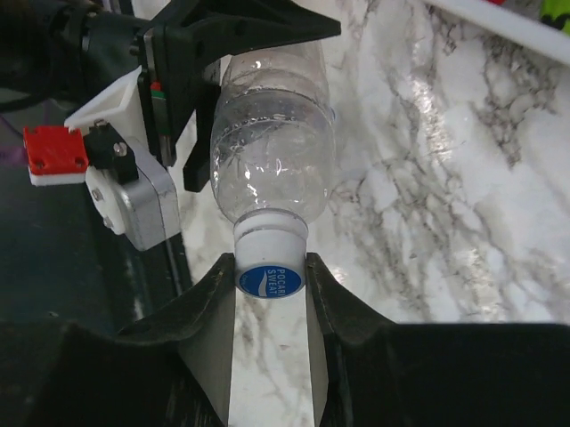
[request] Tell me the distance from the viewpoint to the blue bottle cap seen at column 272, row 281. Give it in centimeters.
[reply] I'd say 11.0 cm.
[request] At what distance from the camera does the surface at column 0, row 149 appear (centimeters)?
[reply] 58.7 cm.
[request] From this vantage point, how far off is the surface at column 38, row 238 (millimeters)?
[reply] Its depth is about 566 mm.
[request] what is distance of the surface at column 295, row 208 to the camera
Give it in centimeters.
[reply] I'd estimate 15.8 cm.
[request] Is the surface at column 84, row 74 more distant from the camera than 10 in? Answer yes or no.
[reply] no
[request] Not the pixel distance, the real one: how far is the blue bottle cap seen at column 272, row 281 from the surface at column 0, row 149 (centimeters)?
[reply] About 69.1 cm.
